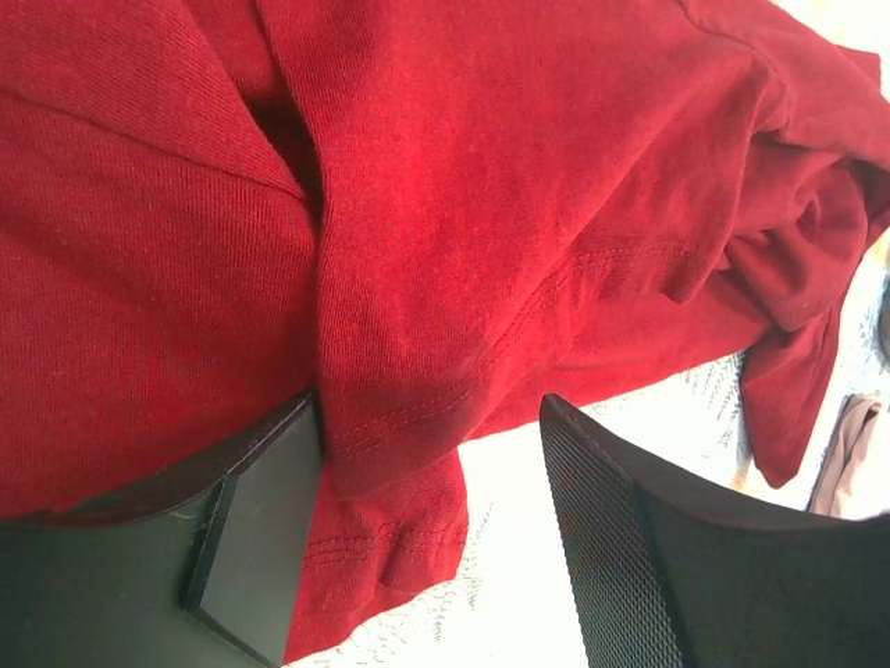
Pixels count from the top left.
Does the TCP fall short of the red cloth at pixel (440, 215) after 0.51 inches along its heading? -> Yes.
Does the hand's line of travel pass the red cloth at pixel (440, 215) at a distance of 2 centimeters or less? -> No.
